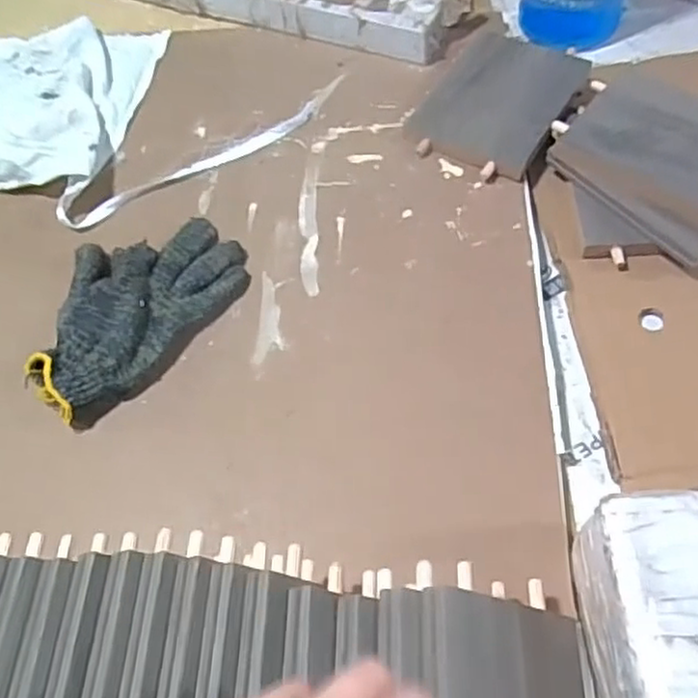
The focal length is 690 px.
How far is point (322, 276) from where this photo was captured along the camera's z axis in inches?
22.17

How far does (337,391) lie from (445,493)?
0.352 ft

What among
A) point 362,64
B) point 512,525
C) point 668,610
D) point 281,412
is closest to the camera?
point 668,610

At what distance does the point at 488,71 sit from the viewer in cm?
65.2

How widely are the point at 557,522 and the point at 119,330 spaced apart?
345mm

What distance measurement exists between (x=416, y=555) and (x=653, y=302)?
0.274 meters

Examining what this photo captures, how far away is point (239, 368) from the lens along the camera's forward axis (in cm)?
52.3

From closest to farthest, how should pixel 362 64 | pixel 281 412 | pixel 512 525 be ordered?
pixel 512 525 → pixel 281 412 → pixel 362 64

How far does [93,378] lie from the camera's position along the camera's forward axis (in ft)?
1.660

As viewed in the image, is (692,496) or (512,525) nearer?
(692,496)

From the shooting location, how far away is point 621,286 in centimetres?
54.7

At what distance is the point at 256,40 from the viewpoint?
28.83 inches

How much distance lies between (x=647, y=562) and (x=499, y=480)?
133 mm

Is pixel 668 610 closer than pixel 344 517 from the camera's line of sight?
Yes

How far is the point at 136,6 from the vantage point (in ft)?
2.638

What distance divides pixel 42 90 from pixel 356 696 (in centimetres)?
65.4

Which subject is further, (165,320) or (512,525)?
(165,320)

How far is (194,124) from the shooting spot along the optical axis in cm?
67.8

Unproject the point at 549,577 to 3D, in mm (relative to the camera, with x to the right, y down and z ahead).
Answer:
(122, 140, 425)

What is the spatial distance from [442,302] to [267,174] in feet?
0.676

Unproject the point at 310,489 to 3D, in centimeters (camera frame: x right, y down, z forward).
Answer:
(-2.6, 9.5, 47.0)

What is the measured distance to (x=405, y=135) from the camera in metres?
0.633

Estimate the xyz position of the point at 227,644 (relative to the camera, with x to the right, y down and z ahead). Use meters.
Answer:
(-0.058, 0.141, 0.330)
